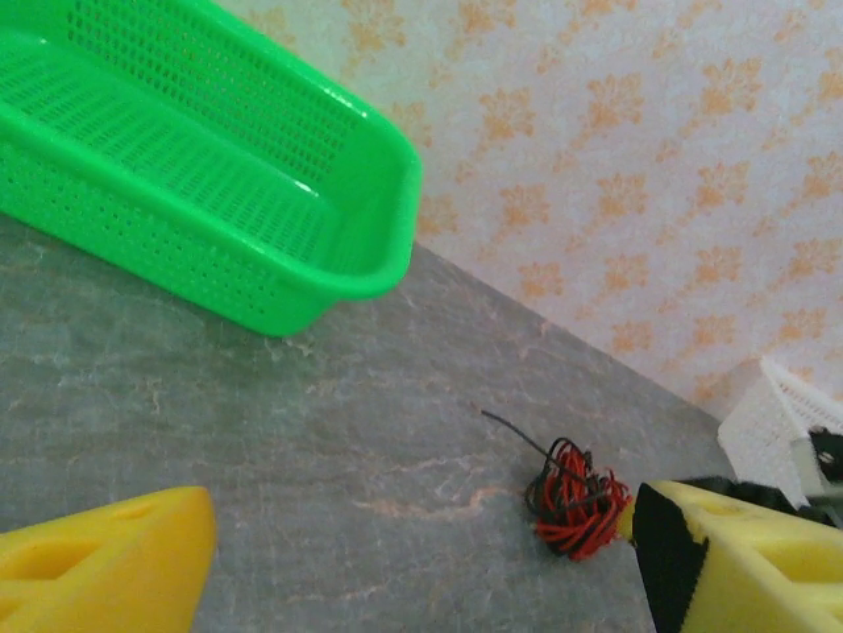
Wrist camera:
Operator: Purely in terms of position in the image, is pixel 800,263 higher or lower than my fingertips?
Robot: Higher.
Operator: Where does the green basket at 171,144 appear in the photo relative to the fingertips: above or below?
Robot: Above.
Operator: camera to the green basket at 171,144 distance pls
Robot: Roughly 436 millimeters.
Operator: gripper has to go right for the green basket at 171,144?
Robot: no
